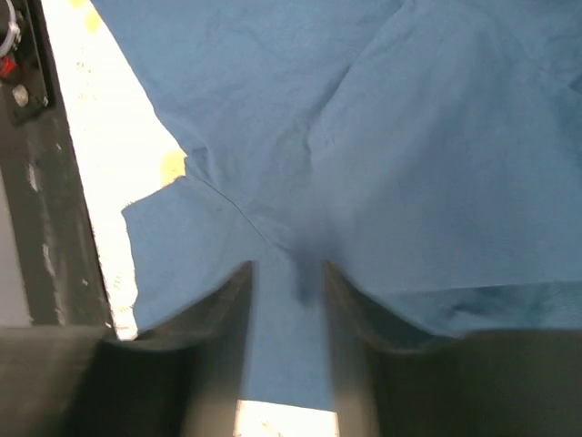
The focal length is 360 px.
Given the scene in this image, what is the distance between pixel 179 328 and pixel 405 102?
0.21m

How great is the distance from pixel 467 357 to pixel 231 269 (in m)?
0.27

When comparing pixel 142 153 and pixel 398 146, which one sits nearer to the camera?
pixel 398 146

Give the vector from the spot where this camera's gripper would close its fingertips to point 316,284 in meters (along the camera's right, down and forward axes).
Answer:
(0.020, 0.026, 0.113)

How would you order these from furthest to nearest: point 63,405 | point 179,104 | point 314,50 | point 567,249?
1. point 179,104
2. point 314,50
3. point 567,249
4. point 63,405

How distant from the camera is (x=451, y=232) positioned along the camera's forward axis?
22.6cm

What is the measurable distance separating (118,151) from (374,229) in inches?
9.90

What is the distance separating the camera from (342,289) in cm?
10.9

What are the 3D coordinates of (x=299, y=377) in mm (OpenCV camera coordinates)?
(6, 119, 274)

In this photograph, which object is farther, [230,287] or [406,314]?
[406,314]

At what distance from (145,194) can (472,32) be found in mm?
284

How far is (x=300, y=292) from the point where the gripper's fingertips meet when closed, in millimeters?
125

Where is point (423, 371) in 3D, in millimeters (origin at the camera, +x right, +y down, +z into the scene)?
(17, 19, 46)

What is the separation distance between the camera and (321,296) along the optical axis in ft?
0.86

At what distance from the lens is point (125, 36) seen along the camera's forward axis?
0.33m

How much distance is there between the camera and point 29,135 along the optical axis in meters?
0.39

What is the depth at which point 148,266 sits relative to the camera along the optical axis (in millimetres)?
330

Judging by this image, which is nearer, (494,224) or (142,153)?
(494,224)

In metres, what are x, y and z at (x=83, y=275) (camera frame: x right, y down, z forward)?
(-0.215, 0.055, 0.366)

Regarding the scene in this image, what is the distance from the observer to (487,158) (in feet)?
0.71

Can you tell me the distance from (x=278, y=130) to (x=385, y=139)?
0.262ft

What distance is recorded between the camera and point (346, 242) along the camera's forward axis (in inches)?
9.97

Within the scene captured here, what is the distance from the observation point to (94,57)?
346 mm

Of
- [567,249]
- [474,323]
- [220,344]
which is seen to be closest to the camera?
[220,344]

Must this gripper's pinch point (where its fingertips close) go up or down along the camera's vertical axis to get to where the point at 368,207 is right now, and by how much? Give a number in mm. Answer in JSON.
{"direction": "up", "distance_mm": 30}

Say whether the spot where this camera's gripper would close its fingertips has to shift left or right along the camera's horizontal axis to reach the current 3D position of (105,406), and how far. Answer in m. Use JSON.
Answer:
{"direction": "left", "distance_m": 0.020}

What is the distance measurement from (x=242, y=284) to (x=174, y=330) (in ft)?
0.13
